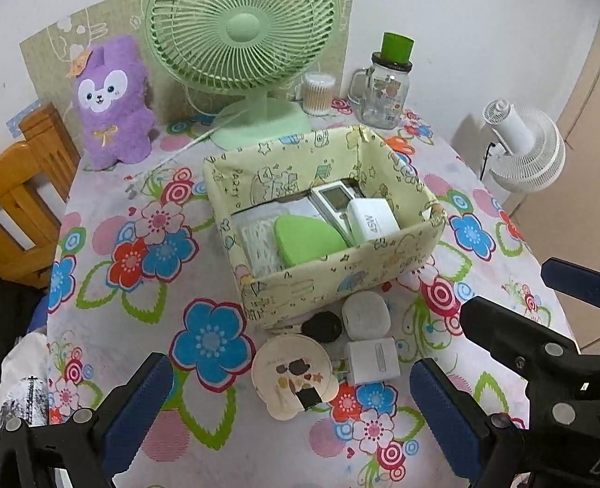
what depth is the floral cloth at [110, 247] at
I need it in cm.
Its depth is about 31.1 cm.
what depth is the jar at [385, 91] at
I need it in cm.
Its depth is about 43.1 cm.
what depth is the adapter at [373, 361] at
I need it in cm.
Its depth is about 23.1 cm.
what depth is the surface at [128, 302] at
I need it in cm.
Its depth is about 26.9 cm.
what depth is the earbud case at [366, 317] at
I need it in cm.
Its depth is about 26.1 cm.
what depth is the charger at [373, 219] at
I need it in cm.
Its depth is about 28.2 cm.
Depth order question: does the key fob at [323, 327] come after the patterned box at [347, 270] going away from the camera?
Yes
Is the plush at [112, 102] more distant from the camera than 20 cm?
Yes
